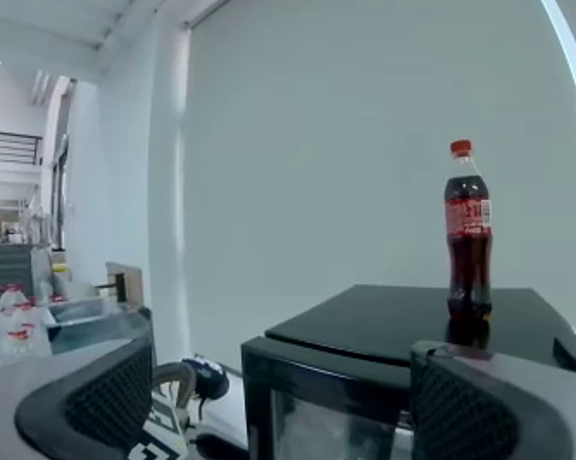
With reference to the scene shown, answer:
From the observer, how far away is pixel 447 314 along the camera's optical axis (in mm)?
334

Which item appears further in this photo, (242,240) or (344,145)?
(242,240)

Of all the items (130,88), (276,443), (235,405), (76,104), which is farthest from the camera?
(76,104)

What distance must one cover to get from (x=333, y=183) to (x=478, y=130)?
0.467 meters

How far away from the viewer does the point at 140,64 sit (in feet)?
4.267

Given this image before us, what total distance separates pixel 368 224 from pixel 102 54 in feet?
7.836

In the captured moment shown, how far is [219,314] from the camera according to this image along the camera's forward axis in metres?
1.216

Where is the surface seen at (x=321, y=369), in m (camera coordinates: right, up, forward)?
(0.032, -0.131, 0.231)

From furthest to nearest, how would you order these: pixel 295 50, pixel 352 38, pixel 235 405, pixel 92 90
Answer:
1. pixel 92 90
2. pixel 235 405
3. pixel 295 50
4. pixel 352 38

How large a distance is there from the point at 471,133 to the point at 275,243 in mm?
755

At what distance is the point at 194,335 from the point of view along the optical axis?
1.344 m

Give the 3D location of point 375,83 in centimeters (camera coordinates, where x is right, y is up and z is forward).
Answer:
(28.6, 47.1, 75.5)

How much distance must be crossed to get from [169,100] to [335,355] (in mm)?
1506

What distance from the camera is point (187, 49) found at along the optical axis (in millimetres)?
1322

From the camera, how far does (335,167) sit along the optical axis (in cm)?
85.4

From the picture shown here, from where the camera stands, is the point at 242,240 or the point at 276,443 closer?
the point at 276,443

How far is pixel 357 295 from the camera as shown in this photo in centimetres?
50.0

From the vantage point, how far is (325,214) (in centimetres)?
88.6

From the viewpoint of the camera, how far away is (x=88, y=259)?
1856mm

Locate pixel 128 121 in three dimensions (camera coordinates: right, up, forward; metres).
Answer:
(-0.972, 0.660, 1.359)

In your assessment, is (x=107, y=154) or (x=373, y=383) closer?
(x=373, y=383)

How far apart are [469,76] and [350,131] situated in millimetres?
401

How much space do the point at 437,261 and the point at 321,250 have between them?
37.2 cm
